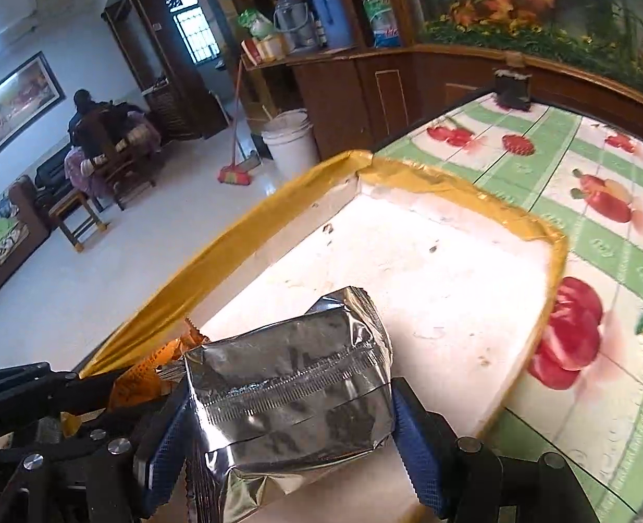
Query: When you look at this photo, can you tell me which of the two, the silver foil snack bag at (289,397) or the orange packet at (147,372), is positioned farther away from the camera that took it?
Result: It's the orange packet.
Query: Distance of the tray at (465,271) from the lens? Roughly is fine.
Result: Somewhere near 198mm.
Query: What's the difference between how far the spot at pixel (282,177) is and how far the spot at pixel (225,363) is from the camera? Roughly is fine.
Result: Looks like 1876mm.
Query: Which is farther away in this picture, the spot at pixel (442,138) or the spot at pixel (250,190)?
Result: Farther: the spot at pixel (250,190)
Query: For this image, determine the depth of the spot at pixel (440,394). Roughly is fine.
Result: 147mm from the camera.
